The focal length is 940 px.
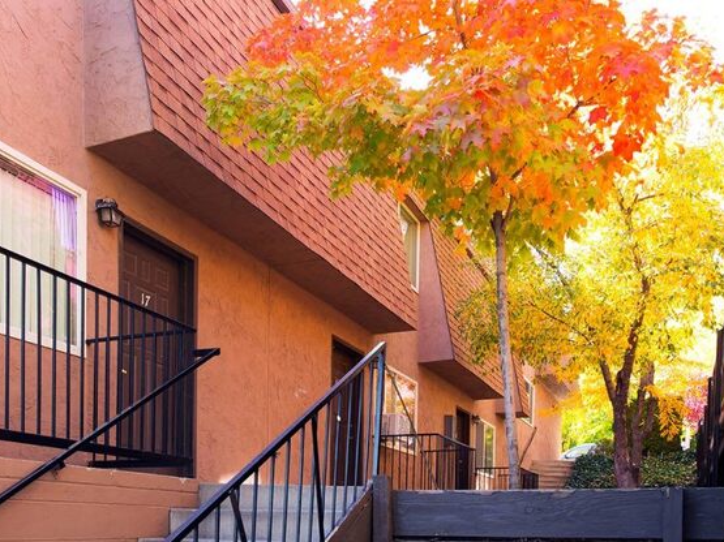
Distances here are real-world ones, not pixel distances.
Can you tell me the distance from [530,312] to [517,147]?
7840 mm

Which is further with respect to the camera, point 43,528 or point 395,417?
point 395,417

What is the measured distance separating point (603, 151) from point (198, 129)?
3169 mm

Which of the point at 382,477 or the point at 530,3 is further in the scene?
the point at 530,3

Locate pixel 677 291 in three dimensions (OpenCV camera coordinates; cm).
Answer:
(406, 26, 1212)

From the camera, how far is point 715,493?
481cm

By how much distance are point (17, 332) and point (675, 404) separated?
1353 centimetres

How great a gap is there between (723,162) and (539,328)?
3.40 metres

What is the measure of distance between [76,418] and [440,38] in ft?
13.0

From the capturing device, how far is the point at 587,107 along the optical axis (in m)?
7.87

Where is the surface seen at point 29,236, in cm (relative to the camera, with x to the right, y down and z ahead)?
(-225, -23, 633)

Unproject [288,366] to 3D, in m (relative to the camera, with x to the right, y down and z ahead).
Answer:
(-0.79, 1.03, 10.09)

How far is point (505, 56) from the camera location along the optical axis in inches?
239

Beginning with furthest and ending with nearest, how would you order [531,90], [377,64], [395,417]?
[395,417] → [377,64] → [531,90]

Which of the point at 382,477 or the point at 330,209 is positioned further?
the point at 330,209

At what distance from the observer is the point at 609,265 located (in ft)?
41.4

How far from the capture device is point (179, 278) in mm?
8189

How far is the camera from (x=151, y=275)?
25.6 feet

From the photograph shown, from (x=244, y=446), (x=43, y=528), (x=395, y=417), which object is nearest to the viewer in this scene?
(x=43, y=528)

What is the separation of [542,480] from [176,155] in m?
19.5

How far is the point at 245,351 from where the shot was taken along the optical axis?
9092 mm

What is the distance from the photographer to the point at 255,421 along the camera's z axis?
9.17 m

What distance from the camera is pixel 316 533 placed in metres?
5.53
